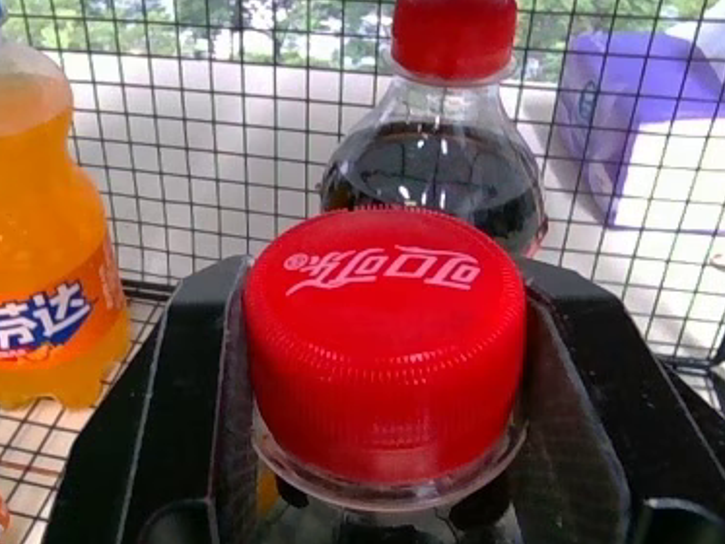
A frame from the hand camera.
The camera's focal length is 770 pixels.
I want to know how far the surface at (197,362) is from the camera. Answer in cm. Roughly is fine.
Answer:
About 7cm.
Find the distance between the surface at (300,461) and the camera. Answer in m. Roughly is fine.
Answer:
About 0.08m.
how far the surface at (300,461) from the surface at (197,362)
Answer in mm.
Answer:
About 18mm.
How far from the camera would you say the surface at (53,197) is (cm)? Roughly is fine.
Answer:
About 24cm.
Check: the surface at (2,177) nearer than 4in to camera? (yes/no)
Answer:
No.
